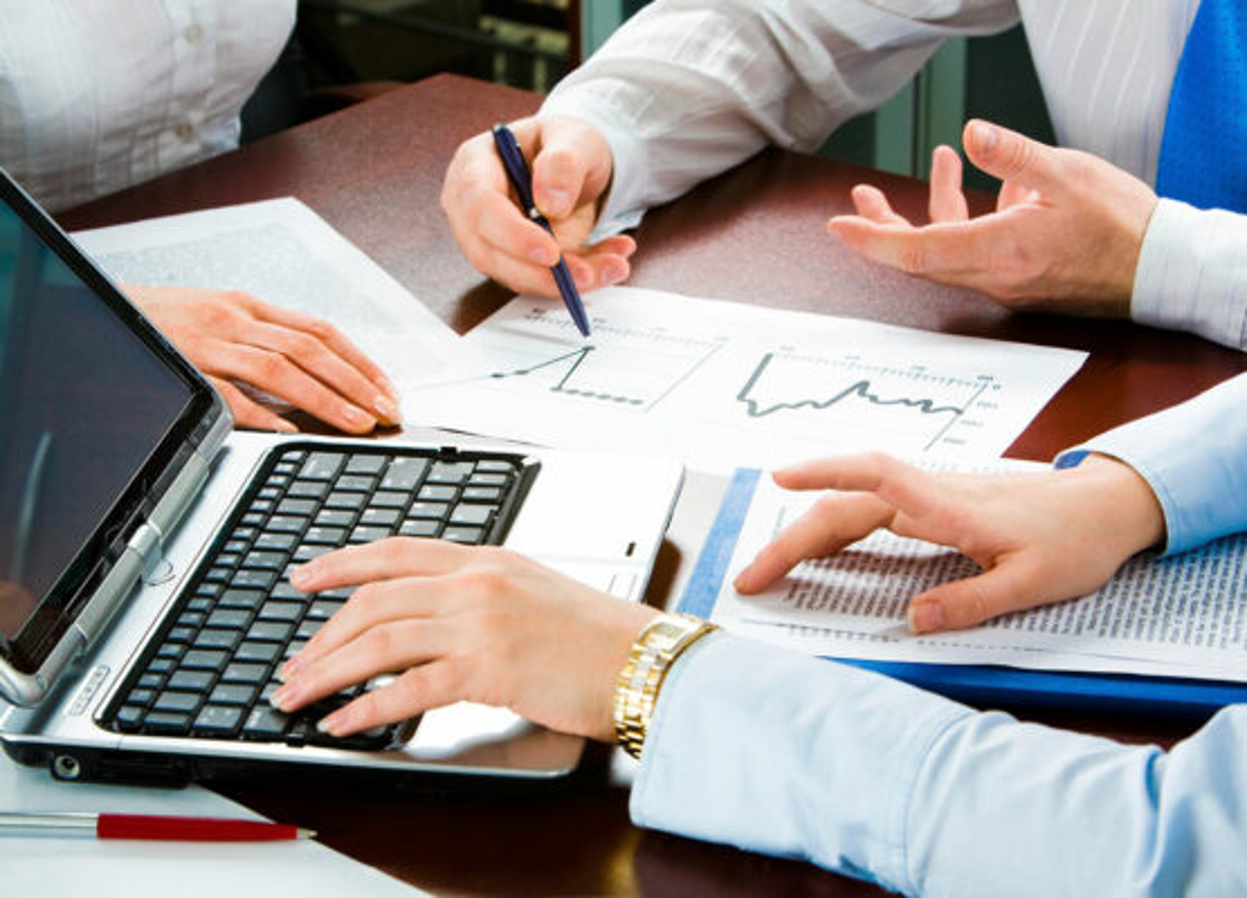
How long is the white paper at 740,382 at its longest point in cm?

29.3 centimeters

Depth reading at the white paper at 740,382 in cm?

110.5 centimeters

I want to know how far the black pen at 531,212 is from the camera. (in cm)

124.1 centimeters

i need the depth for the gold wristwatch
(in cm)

86.0 centimeters

